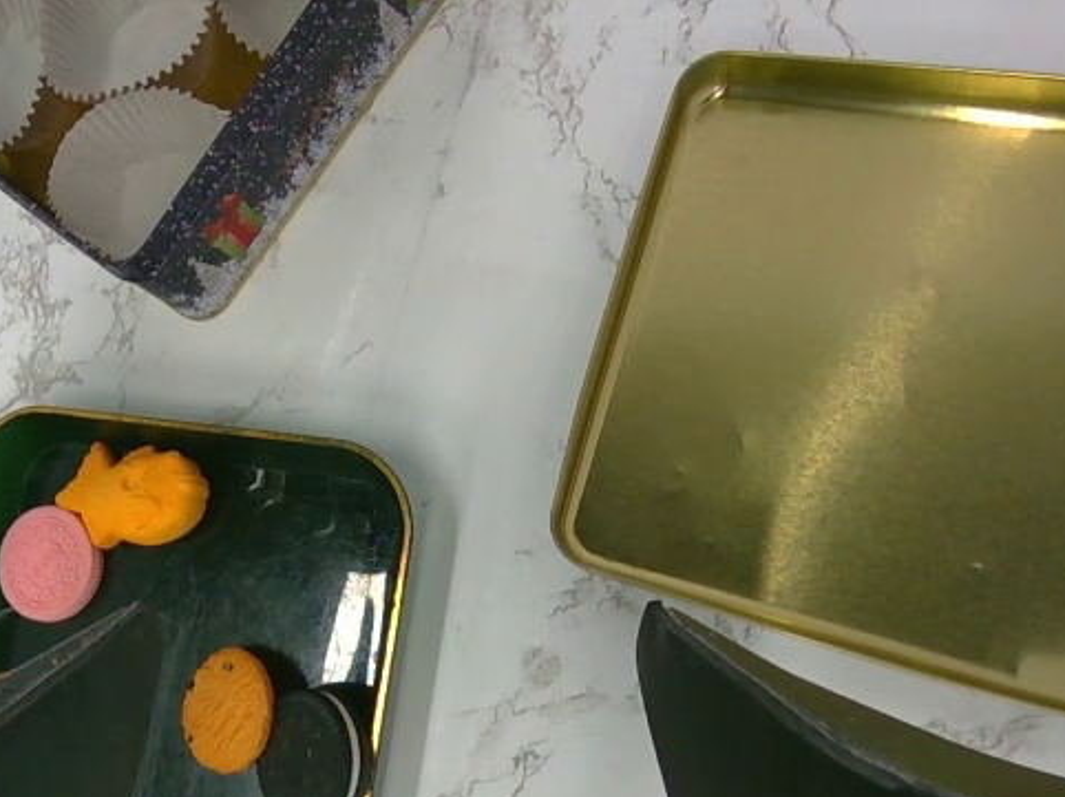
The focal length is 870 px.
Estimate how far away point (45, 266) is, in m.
0.362
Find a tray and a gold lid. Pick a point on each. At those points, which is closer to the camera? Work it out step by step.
Tray: pixel (301, 535), depth ≈ 30.8 cm
Gold lid: pixel (873, 356), depth ≈ 26.0 cm
Depths: 26.0 < 30.8
Closer: gold lid
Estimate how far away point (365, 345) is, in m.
0.315
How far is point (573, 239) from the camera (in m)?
0.297
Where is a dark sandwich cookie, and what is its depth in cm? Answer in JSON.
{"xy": [310, 758], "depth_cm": 27.3}
